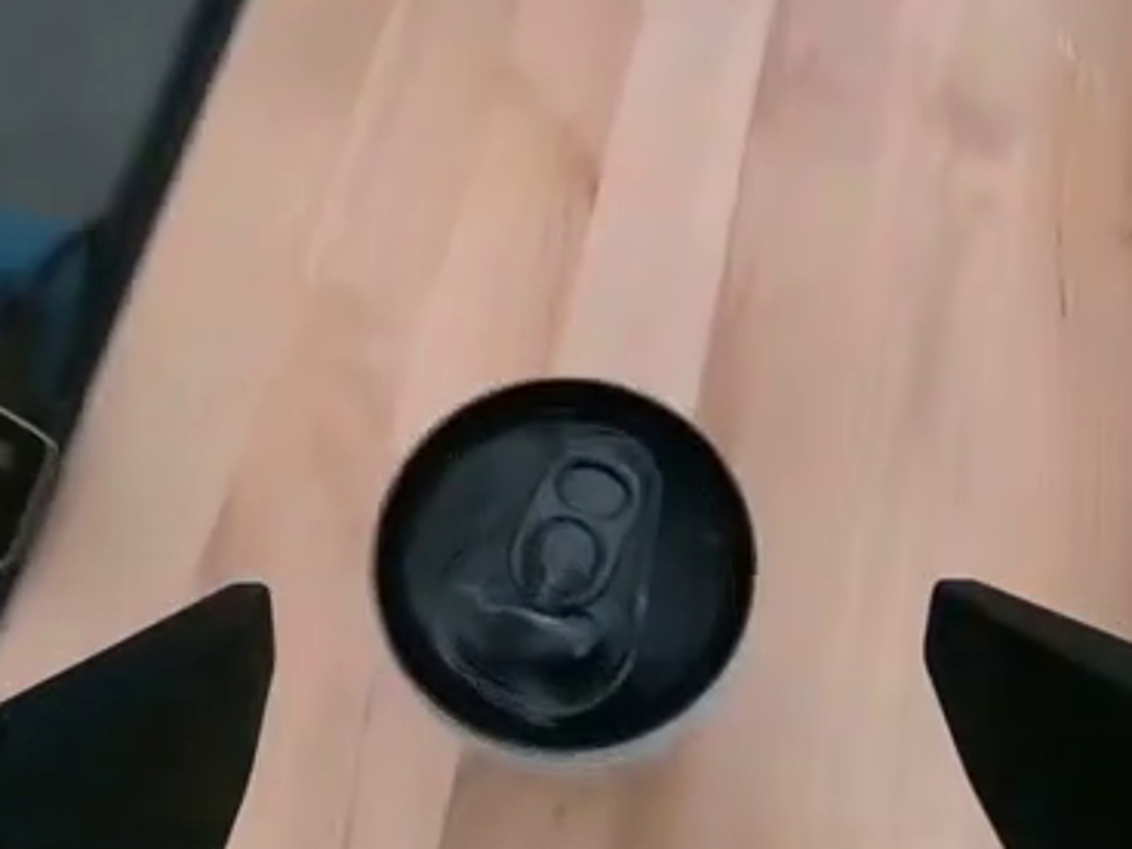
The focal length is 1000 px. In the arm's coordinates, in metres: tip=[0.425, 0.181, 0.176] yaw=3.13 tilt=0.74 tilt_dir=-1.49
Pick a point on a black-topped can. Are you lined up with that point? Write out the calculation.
Black-topped can: pixel (564, 533)
Going straight down, the gripper lands at: (612, 662)
Gap right in the picture ≈ -0.006 m
Gap up in the picture ≈ 0.019 m
Picture right, in the arm's axes = (cos(yaw), sin(yaw)) = (cos(3.13), sin(3.13)) = (-1.000, 0.012)
Picture up, in the arm's axes = (-sin(yaw), cos(yaw)) = (-0.012, -1.000)
Move = gap right × picture right + gap up × picture up = -0.006 × (-1.000, 0.012) + 0.019 × (-0.012, -1.000) = (0.006, -0.019) m
New position = tip + move = (0.425, 0.181) + (0.006, -0.019) = (0.431, 0.162) m
Length of the move = √(0.006² + (-0.019)²) = 0.01992 m
Lined up (within 0.02 m)? 0.01992 < 0.02, so yes
